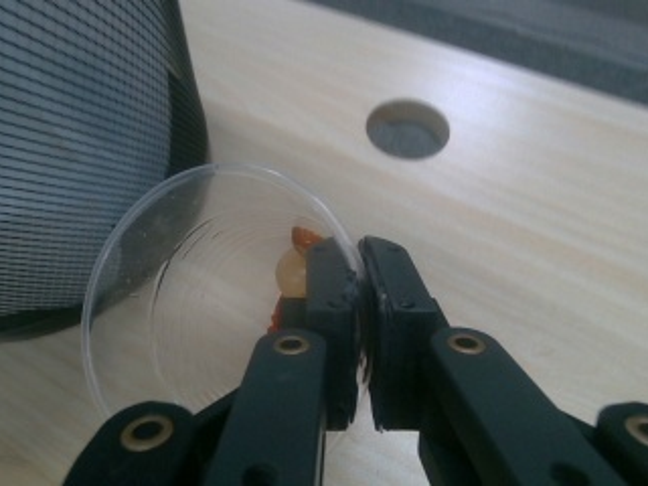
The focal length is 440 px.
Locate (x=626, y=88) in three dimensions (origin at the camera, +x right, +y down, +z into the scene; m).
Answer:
(0.798, -0.409, 1.177)

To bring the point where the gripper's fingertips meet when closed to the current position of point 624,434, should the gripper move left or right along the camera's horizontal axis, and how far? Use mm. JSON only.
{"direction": "right", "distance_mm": 32}

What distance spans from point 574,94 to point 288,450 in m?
0.31

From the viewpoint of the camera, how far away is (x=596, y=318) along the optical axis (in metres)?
0.22

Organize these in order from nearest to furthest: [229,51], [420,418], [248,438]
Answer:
[248,438] → [420,418] → [229,51]

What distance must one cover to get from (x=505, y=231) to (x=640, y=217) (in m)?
0.08

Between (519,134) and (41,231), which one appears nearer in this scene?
(41,231)

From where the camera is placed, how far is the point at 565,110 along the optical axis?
0.926ft

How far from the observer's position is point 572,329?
0.21 m

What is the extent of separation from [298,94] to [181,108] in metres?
0.11

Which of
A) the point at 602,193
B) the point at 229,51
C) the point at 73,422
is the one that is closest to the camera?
the point at 73,422

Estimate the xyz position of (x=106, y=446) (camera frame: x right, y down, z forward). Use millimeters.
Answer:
(-26, 25, 52)

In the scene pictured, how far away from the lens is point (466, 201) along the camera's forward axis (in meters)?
0.25

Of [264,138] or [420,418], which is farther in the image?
[264,138]

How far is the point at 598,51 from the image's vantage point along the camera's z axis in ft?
4.07

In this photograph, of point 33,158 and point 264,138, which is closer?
point 33,158

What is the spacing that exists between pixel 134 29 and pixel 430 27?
1326mm

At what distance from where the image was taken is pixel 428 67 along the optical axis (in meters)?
0.30

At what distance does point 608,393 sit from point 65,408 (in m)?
0.24

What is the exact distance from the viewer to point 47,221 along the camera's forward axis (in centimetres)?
16.2

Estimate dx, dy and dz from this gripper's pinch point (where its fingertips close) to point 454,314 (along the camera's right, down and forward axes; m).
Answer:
(0.058, 0.027, 0.105)

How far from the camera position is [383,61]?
30.2cm

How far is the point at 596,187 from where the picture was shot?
255 millimetres

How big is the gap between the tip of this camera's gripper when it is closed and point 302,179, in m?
0.15

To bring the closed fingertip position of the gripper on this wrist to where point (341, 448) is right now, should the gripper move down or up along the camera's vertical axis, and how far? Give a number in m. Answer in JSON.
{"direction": "down", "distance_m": 0.079}

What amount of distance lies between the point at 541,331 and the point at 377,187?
0.368 ft

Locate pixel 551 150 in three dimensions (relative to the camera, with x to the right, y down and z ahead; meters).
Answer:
(0.136, -0.055, 0.267)
